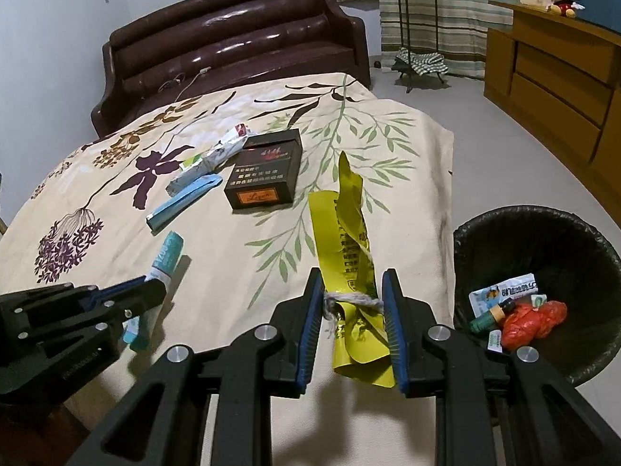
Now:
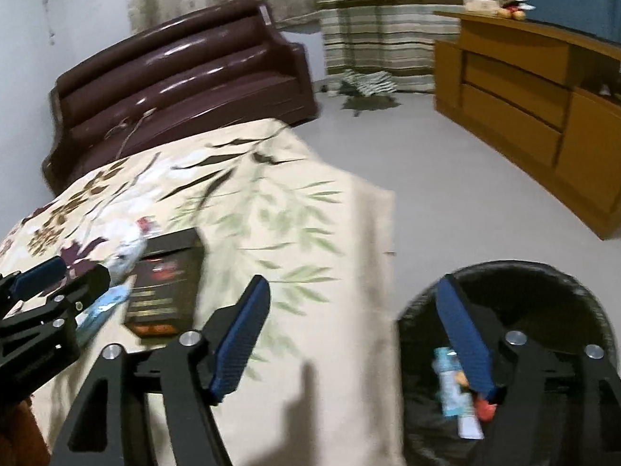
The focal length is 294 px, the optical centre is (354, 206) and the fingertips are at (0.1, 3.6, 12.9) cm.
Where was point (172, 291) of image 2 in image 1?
[278, 166]
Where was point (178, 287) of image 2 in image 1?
[283, 164]
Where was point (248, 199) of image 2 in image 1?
[337, 119]
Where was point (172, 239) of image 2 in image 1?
[275, 135]
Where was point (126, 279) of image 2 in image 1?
[221, 169]
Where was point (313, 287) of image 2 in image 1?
[397, 170]
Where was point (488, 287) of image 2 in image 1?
[524, 229]
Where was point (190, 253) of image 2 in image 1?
[294, 143]
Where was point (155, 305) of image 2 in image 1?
[260, 175]
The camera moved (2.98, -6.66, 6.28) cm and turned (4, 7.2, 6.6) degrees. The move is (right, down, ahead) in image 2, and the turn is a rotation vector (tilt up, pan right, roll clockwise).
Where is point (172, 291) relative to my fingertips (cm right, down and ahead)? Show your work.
Match in image 1: (278, 166)
Lens distortion: too large to triangulate
Depth ≈ 16.6 cm
Right of the camera ≈ -12.4 cm
Down from the camera ≈ 5.8 cm
From the fingertips = (right, down, depth) − fingertips = (-12.4, 5.8, 16.6) − (0.1, 3.6, 12.9) = (-12.5, 2.2, 3.7) cm
Between the fingers? no
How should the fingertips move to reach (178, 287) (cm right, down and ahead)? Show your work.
Match in image 1: (283, 164)
Lens distortion: too large to triangulate
Depth ≈ 16.8 cm
Right of the camera ≈ -12.0 cm
Down from the camera ≈ 5.6 cm
From the fingertips = (right, down, depth) − fingertips = (-12.0, 5.6, 16.8) − (0.1, 3.6, 12.9) = (-12.1, 2.0, 3.9) cm
Between the fingers? no
